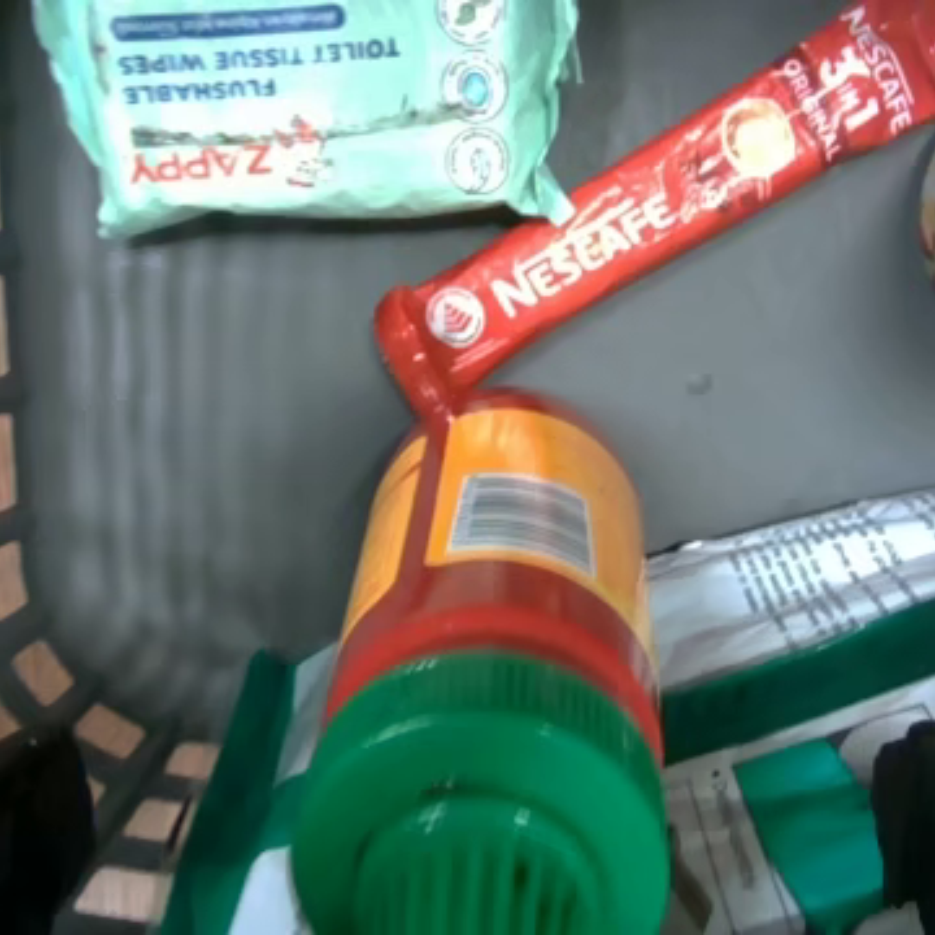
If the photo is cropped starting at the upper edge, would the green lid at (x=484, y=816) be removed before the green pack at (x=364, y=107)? No.
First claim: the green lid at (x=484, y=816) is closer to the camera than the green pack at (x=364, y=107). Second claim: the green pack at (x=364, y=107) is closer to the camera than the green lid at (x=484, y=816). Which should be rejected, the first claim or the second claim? The second claim.
